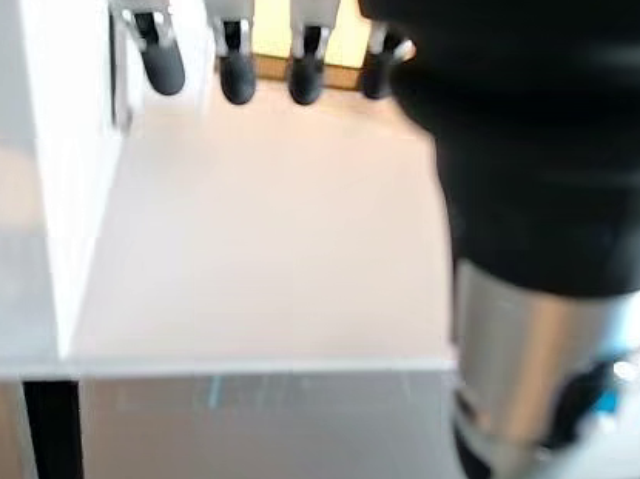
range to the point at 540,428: 7.9 centimetres
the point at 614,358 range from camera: 7.1 centimetres
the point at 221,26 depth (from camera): 15.7 centimetres
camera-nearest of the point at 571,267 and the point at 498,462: The point at 571,267
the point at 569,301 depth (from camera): 6.7 centimetres
